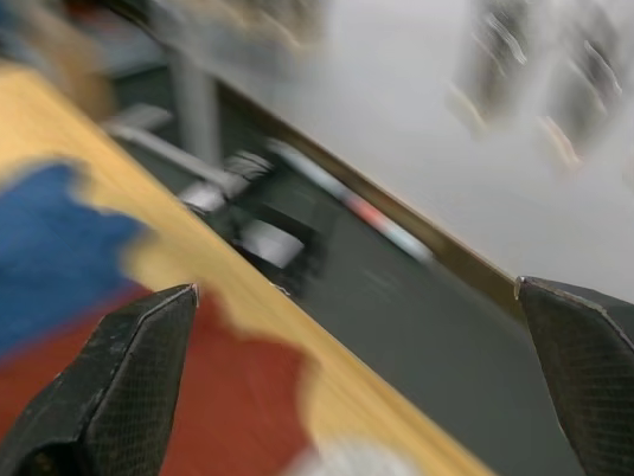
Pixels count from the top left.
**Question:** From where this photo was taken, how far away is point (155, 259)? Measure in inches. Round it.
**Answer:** It's roughly 15 inches from the lens.

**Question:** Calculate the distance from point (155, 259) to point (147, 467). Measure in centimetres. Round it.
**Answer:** Around 31 centimetres.

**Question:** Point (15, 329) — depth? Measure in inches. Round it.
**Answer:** About 12 inches.

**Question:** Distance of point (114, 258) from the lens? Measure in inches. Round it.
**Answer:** Roughly 14 inches.

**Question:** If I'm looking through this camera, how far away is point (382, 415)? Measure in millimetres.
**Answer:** Its depth is about 300 millimetres.

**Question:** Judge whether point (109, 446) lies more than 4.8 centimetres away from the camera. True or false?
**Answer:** True

